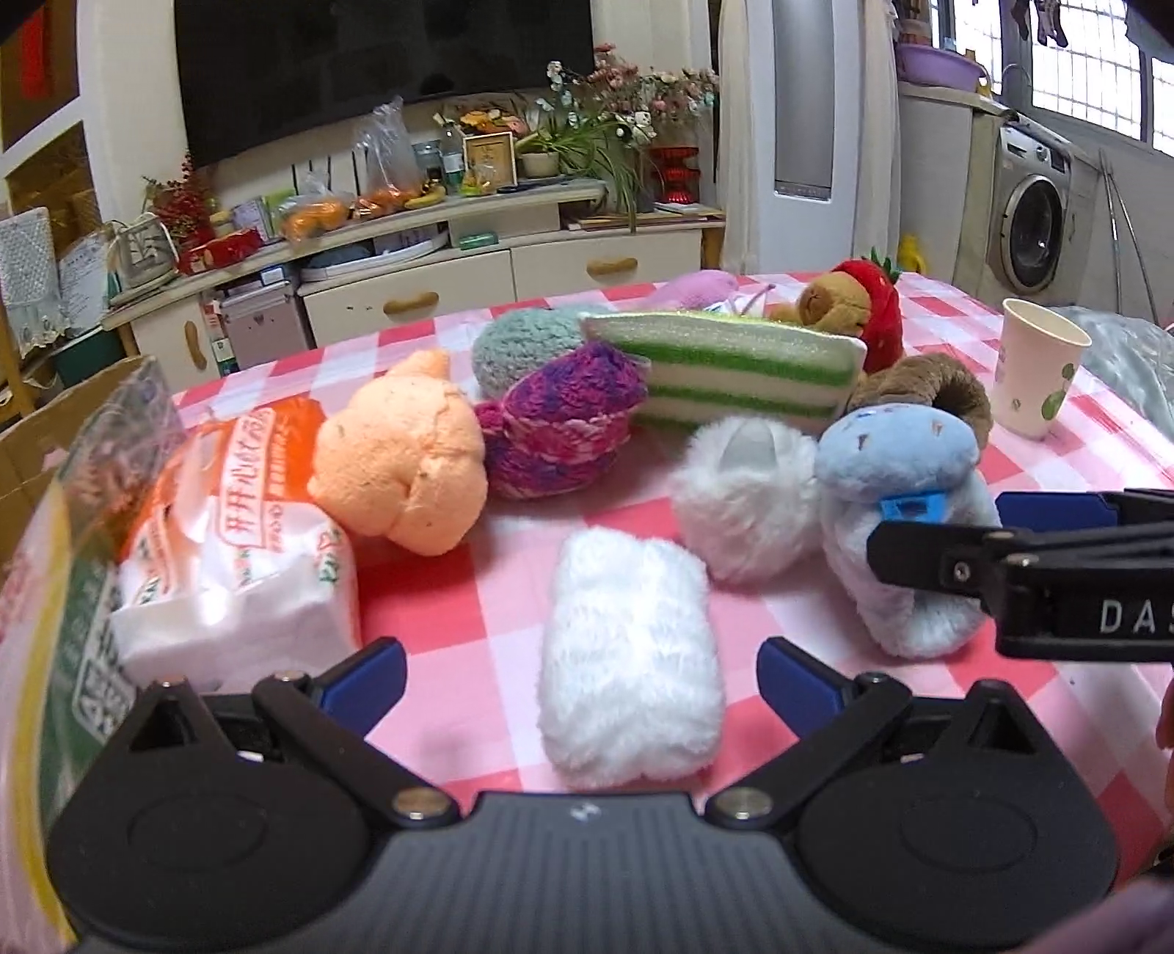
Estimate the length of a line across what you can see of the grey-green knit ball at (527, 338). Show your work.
Actual span ≈ 7.7 cm
Endpoints: (474, 373), (580, 305)
Span in the image = sqrt((580 - 474)^2 + (373 - 305)^2) = 126 px
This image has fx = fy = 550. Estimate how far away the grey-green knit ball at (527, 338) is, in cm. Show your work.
Depth = focal length * actual span / span in the image = 550 * 7.7 / 126 = 33.6 cm
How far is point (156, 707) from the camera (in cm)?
6.9
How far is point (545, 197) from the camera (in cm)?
118.5
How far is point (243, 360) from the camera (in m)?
1.15
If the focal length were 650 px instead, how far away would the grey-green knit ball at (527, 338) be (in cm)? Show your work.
Depth = focal length * actual span / span in the image = 650 * 7.7 / 126 = 39.7 cm
